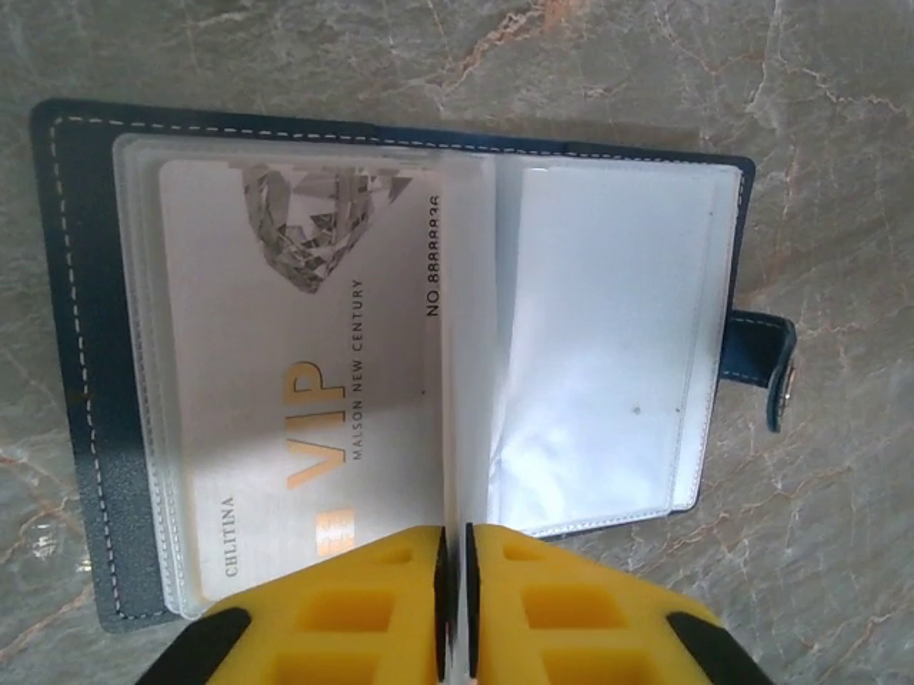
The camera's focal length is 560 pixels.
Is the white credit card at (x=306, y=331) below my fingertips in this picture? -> No.
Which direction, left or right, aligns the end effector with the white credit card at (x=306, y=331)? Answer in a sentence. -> Relative to the end effector, the white credit card at (x=306, y=331) falls on the left.
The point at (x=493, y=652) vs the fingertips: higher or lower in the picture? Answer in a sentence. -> The point at (x=493, y=652) is lower in the picture.
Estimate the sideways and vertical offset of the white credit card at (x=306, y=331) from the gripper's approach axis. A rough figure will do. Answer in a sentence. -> The sideways and vertical offset from the gripper's axis to the white credit card at (x=306, y=331) is 3 cm left and 3 cm up.
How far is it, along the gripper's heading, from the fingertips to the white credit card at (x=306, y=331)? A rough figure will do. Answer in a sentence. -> The remaining forward travel before the fingers are even with the white credit card at (x=306, y=331) is 3 cm.
